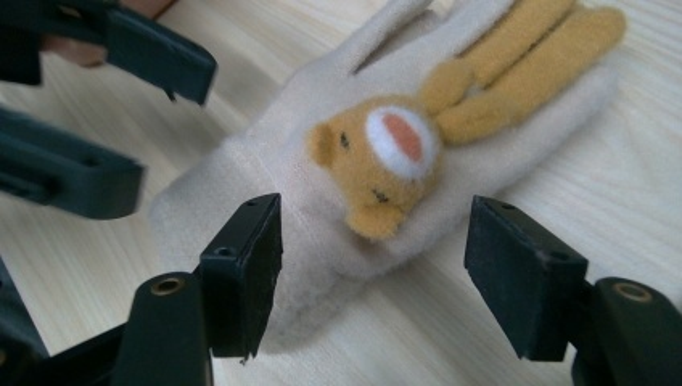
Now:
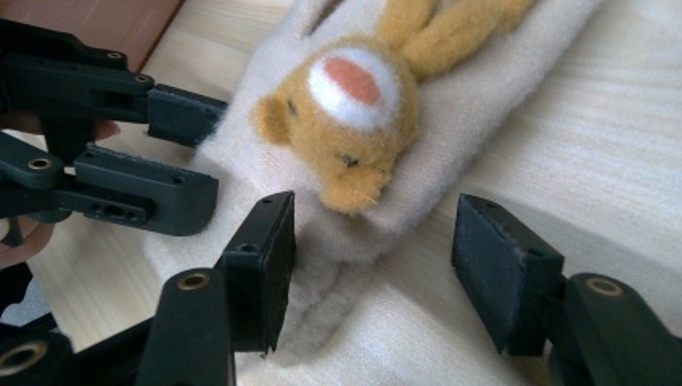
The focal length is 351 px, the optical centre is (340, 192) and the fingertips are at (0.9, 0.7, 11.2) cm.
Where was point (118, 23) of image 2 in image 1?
out of view
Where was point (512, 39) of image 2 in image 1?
[515, 132]
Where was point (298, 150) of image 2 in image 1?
[337, 175]
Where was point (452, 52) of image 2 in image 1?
[474, 132]
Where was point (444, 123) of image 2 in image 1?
[454, 184]
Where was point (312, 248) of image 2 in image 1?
[321, 259]
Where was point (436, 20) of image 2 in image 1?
[466, 103]
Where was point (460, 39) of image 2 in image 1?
[482, 125]
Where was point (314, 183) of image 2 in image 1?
[342, 205]
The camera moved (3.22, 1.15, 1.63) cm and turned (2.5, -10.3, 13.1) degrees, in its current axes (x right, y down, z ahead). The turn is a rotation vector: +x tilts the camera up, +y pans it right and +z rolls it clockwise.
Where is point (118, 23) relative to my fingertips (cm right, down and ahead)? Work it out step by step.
Match in image 1: out of view, so can't triangulate
Depth ≈ 20.9 cm
Right of the camera ≈ -13.4 cm
Down from the camera ≈ -10.2 cm
Offset = (right, down, depth) - fingertips = (-13.4, -10.2, 20.9) - (0.9, 0.7, 11.2) = (-14.3, -10.9, 9.7) cm
Between the fingers? no
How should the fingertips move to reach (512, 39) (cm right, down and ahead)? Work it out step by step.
Match in image 1: (515, 132)
Lens distortion: small
With the camera's turn undone = (515, 132) rotated by (-2.5, 10.3, -13.1) degrees = (580, 92)
Shift in x = 580 - 512 = 68 px
Pixels from centre = 580 - 340 = 240 px
Depth = (focal length * move right - pixels from centre * move ahead) / shift = (351 * 3.22 - 240 * 1.63) / 68 = (1130.22 - 391.2) / 68 = 739.02 / 68 = 10.9 cm
Right of the camera = (x - centre x) * depth / focal length = (512 - 340) * 10.9 / 351 = 5.3 cm
Down from the camera = (y - centre y) * depth / focal length = (39 - 192) * 10.9 / 351 = -4.8 cm
Offset = (right, down, depth) - fingertips = (5.3, -4.8, 10.9) - (0.9, 0.7, 11.2) = (4.4, -5.5, -0.3) cm
Between the fingers? no
